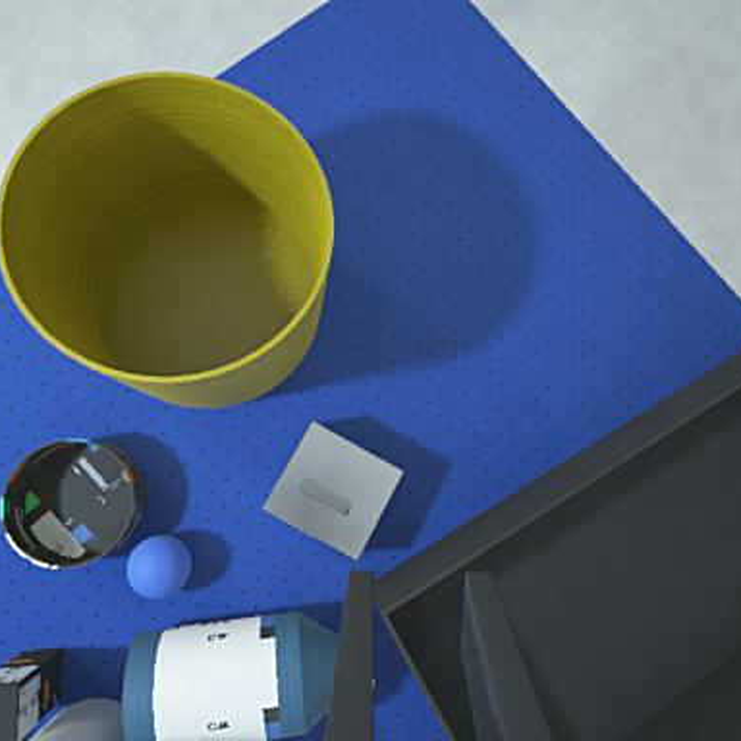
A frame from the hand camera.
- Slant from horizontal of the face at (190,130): 90 degrees
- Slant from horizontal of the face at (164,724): 12 degrees
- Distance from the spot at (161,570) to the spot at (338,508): 11 centimetres
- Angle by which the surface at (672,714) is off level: 89 degrees
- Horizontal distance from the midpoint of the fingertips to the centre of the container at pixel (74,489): 15 centimetres
